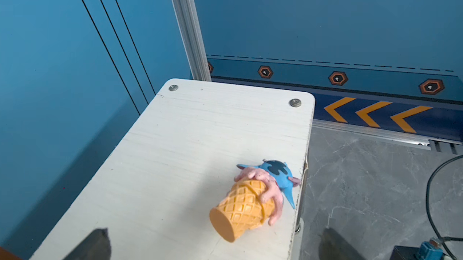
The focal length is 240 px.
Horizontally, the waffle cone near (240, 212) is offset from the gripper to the right.
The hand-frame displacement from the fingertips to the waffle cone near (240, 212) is 1.6 centimetres right, 3.8 centimetres down and 4.5 centimetres forward.
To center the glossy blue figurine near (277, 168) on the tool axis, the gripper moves 4.6 centimetres right and 3.5 centimetres down.
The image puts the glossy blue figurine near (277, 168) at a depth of 18.2 centimetres.
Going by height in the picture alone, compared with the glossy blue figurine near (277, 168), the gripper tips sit lower.
